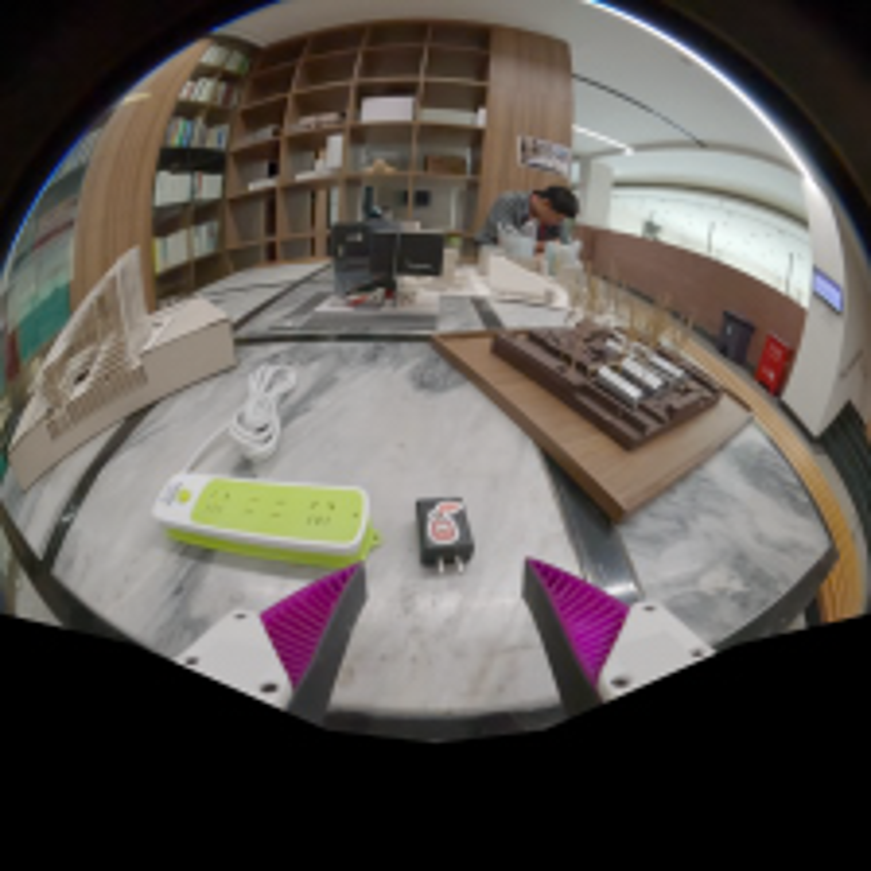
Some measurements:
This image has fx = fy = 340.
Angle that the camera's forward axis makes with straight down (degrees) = 53
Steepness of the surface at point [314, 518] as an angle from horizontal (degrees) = 0
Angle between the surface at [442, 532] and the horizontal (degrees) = 2
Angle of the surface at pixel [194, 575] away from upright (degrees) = 90
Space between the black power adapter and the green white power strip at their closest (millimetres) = 31
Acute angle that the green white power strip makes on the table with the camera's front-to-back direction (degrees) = 86
